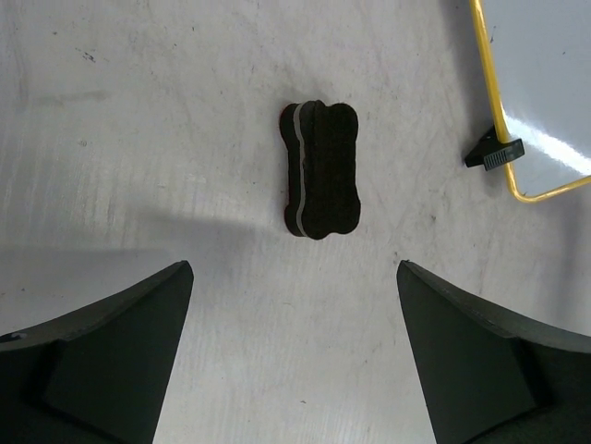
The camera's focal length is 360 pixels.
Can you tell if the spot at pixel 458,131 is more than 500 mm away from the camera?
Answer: Nope
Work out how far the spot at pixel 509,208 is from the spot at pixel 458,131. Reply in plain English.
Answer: As the crow flies, the spot at pixel 509,208 to the spot at pixel 458,131 is 114 mm.
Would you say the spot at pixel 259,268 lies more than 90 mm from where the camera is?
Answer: Yep
